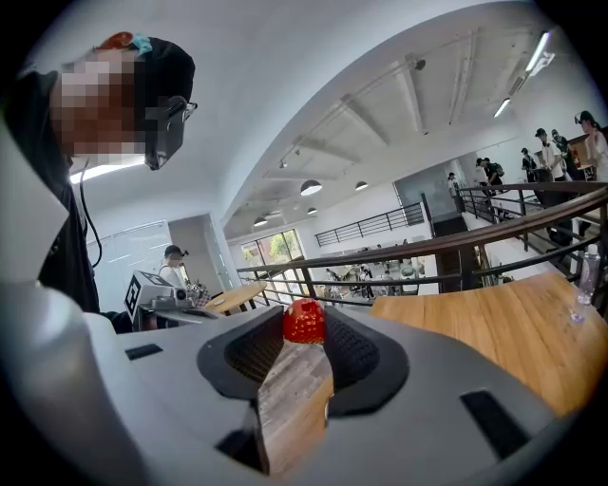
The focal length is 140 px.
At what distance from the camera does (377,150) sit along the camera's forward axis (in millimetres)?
3288

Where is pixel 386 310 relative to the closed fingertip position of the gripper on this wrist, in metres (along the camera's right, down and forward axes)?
(0.360, 0.247, 0.429)

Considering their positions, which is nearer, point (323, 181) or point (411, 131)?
point (411, 131)

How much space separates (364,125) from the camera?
2290 mm

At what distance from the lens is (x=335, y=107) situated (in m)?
1.767

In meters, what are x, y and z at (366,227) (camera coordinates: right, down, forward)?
(2.009, -0.441, 4.429)

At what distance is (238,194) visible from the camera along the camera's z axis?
1454mm

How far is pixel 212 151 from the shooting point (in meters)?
1.759

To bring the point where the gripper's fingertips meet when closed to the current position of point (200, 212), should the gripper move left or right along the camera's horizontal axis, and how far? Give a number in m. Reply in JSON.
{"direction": "left", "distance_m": 1.561}

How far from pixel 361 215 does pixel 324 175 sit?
5.740 ft

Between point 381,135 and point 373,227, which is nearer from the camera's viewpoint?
point 381,135

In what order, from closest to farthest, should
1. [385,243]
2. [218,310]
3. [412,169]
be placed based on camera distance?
[218,310] < [412,169] < [385,243]

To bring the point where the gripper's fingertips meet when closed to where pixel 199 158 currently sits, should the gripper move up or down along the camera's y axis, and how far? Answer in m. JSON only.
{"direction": "up", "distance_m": 1.307}

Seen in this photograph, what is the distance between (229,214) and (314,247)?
13.562 ft

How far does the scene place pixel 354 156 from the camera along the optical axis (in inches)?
133.12

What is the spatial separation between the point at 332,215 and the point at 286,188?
6.514 feet

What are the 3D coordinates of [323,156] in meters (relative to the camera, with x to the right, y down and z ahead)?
(0.438, -1.897, 2.939)

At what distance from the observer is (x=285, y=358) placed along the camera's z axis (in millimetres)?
1118

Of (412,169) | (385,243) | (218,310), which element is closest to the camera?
(218,310)

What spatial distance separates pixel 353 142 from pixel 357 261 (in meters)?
3.187

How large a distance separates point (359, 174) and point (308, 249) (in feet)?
10.589

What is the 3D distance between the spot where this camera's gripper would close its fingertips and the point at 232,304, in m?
1.447

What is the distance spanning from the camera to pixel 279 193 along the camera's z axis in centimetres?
416.5

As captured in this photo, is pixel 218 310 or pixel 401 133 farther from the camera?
pixel 401 133

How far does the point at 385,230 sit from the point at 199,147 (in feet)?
15.648

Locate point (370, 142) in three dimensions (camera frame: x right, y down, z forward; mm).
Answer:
(1618, -2371, 2908)

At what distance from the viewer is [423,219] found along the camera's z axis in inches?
129.14
